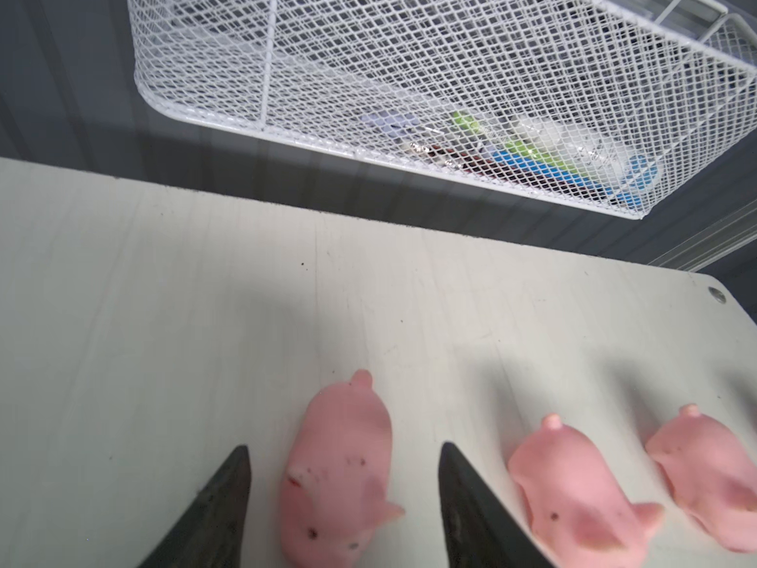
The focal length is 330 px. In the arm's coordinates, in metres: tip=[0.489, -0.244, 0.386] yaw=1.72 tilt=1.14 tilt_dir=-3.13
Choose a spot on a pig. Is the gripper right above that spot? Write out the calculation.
Pig: pixel (335, 505)
Spot straight below the gripper: (341, 465)
Error right in the image ≈ -0.002 m
Error up in the image ≈ -0.010 m
Image right, in the arm's axes = (cos(yaw), sin(yaw)) = (cos(1.72), sin(1.72)) = (-0.149, 0.989)
Image up, in the arm's axes = (-sin(yaw), cos(yaw)) = (-0.989, -0.149)
Move = error right · image right + error up · image up = -0.002 · (-0.149, 0.989) + (-0.010) · (-0.989, -0.149) = (0.010, 0.000) m
Goal = tip + move = (0.489, -0.244) + (0.010, 0.000) = (0.499, -0.244) m
Length of the move = √(0.010² + 0.000²) = 0.010 m
Lined up (within 0.02 m)? 0.010 < 0.02, so yes
